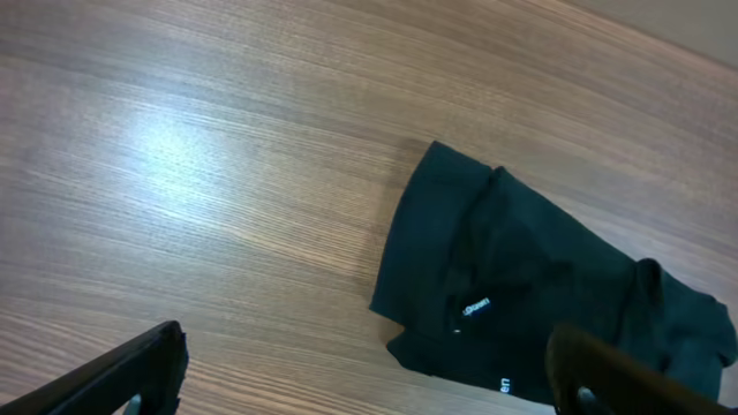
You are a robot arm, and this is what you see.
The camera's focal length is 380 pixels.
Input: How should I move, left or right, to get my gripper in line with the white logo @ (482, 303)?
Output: right
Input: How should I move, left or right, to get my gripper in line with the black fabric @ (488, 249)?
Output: right
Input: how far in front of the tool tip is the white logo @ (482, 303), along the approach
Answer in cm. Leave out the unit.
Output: 22.9
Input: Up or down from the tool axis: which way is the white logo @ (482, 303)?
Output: down
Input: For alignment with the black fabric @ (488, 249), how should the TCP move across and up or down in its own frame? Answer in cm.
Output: right 12.0 and down 13.3
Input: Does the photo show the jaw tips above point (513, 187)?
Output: no
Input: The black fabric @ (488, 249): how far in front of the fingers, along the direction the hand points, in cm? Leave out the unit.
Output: 25.2
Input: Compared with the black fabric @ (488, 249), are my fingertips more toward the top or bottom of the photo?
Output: bottom
